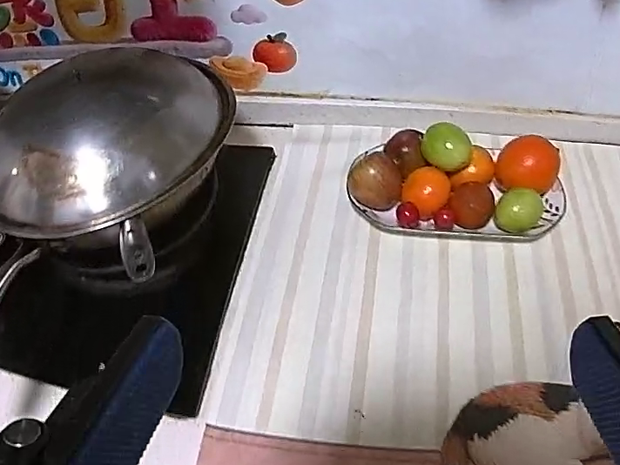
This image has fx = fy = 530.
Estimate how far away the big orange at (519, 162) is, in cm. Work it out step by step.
Physical span ≈ 8.0 cm
Edges: (495, 159), (559, 167)
Span in the image = √((559 - 495)² + (167 - 159)²) = 64 px
Distance from the camera = focal length · physical span / span in the image = 530 · 8.0 / 64 = 66.2 cm
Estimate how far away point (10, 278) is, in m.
0.384
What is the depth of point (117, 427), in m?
0.081
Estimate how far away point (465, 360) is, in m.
0.506
